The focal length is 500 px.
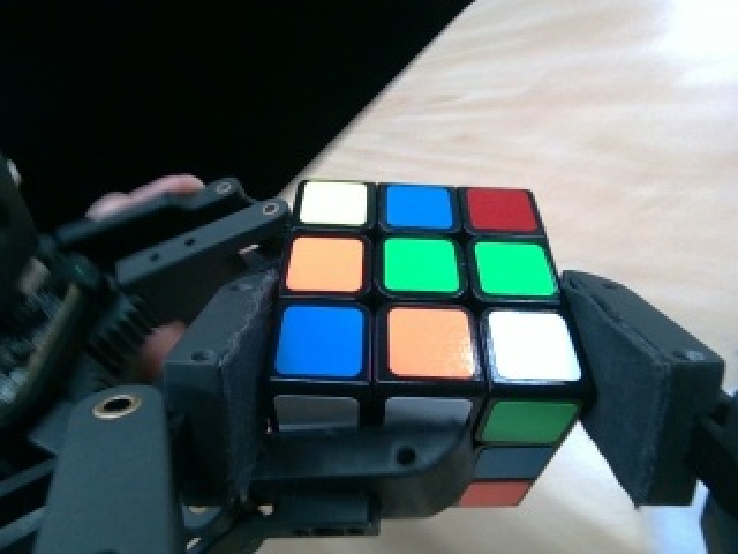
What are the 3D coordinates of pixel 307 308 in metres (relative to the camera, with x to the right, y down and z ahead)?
(-0.011, 0.005, 0.088)

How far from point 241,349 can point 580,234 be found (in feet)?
0.770

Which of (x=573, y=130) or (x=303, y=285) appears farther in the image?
(x=573, y=130)

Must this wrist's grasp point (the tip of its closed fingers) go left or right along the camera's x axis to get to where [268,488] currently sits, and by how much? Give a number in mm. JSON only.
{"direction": "left", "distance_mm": 28}

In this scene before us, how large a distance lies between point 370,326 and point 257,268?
70mm

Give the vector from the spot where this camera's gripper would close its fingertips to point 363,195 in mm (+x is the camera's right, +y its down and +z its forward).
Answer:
(-12, -25, 0)

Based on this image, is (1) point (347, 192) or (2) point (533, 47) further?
(2) point (533, 47)

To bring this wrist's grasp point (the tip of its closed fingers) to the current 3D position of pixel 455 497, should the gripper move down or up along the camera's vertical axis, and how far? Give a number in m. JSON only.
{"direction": "down", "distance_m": 0.036}

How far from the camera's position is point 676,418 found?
67 mm

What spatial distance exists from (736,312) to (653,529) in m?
0.091

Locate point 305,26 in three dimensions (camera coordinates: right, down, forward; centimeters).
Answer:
(-10.7, -42.3, 84.6)

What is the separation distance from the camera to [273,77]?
0.867 m

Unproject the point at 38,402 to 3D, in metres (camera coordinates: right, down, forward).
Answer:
(-0.071, 0.027, 0.108)

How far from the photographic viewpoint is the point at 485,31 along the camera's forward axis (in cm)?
50.4

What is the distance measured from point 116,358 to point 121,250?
0.034 metres

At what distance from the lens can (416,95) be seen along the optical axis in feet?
1.615

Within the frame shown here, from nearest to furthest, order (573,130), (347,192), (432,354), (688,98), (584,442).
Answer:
1. (432,354)
2. (347,192)
3. (584,442)
4. (688,98)
5. (573,130)

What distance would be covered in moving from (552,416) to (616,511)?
4.78 inches

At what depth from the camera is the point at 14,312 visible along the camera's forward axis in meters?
0.118

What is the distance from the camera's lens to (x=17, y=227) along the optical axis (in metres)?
0.115

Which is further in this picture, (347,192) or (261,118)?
(261,118)

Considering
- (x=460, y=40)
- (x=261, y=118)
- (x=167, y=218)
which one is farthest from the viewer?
(x=261, y=118)

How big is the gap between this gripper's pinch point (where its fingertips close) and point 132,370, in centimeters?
7.9

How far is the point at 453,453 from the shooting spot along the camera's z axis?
8.7cm

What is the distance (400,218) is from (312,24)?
33.94 inches

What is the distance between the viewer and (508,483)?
0.314 ft

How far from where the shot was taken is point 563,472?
0.625ft
